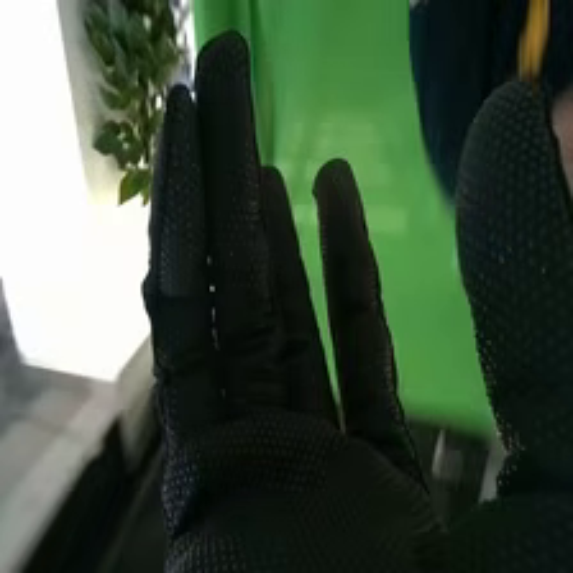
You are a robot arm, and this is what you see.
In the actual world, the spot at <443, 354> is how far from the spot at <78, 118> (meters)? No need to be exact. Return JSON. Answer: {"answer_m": 2.54}
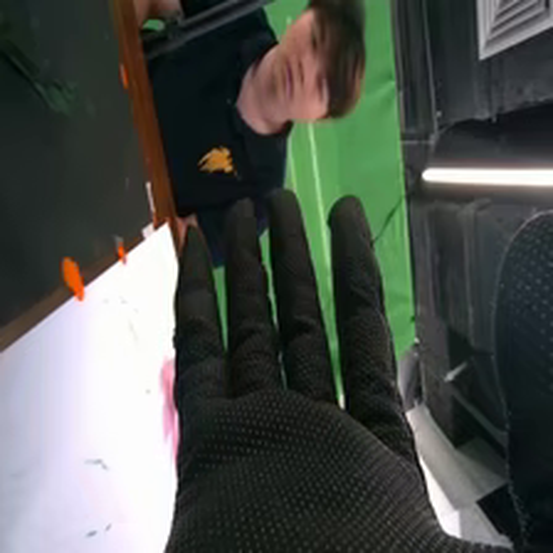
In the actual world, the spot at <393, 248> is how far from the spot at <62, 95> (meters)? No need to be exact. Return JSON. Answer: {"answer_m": 1.53}
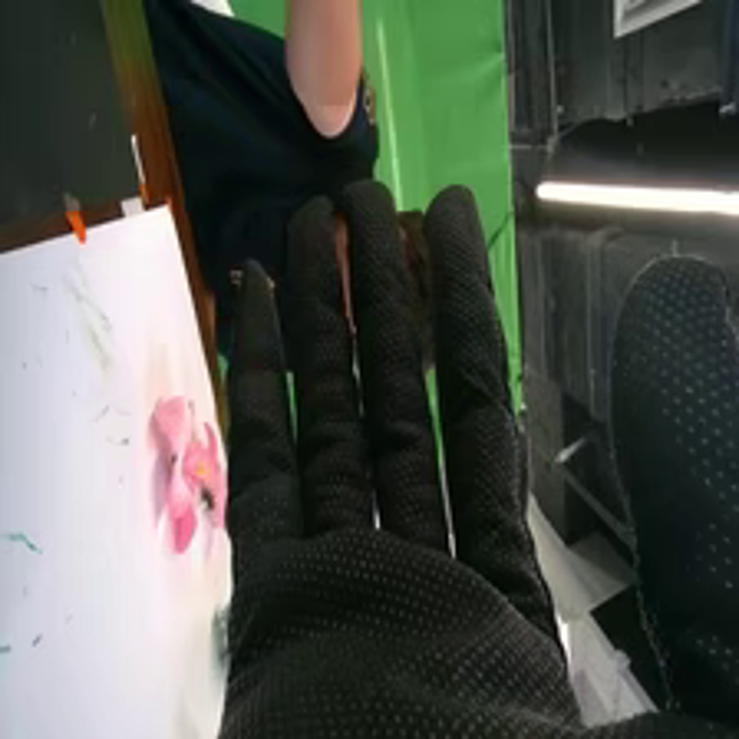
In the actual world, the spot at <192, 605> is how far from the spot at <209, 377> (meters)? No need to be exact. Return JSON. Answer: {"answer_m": 0.20}
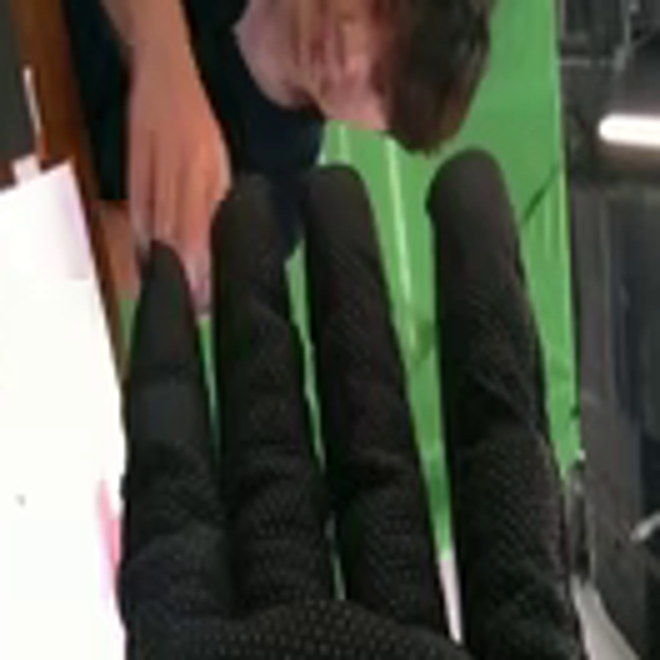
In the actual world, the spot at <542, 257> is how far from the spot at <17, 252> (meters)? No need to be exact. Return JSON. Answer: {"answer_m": 1.41}
